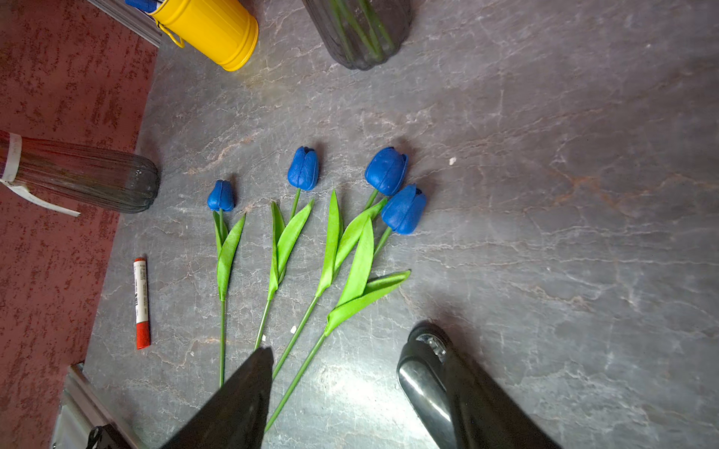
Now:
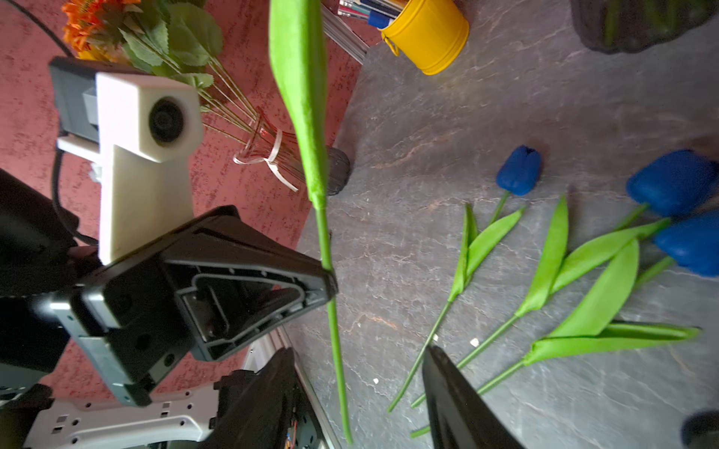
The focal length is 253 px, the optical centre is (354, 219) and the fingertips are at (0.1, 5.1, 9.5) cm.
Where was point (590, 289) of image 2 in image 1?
[353, 260]
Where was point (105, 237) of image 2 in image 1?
out of view
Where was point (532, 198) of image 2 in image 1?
[319, 191]
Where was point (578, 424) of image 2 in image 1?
[362, 366]
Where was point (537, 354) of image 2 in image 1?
[331, 323]
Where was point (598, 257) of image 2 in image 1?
[357, 233]
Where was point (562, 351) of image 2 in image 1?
[346, 314]
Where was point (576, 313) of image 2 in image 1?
[348, 282]
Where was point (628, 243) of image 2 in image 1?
[367, 220]
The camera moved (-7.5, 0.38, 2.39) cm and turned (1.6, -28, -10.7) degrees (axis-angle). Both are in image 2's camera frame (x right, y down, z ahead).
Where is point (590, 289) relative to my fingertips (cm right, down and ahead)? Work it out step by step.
Match in image 1: (353, 260)
Lens distortion: small
Without the rotation = (353, 260) rotated by (-1.6, 28, 10.7) degrees = (477, 285)
Disparity in x = 477 − 590 = -113 px
Pixels from centre = 477 − 354 = 123 px
Depth = (focal length × move right − pixels from centre × move ahead) / disparity = (253 × (-7.5) − 123 × 2.39) / (-113) = (-1897.5 − 293.97) / (-113) = -2191.47 / (-113) = 19.4 cm
Right of the camera ≈ 18.2 cm
Down from the camera ≈ 5.0 cm
Offset = (right, down, depth) − fingertips = (18.2, 5.0, 19.4) − (0.1, 5.1, 9.5) = (18.1, -0.1, 9.9) cm
Between the fingers? no
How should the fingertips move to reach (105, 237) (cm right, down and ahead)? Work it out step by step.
Match in image 1: out of view, so can't triangulate
Estimated depth ≈ 12.0 cm
Right of the camera = (x − centre x) × depth / focal length = (105 − 354) × 12.0 / 253 = -11.8 cm
Down from the camera = (y − centre y) × depth / focal length = (237 − 219) × 12.0 / 253 = 0.9 cm
Offset = (right, down, depth) − fingertips = (-11.8, 0.9, 12.0) − (0.1, 5.1, 9.5) = (-11.9, -4.2, 2.5) cm
Between the fingers? no
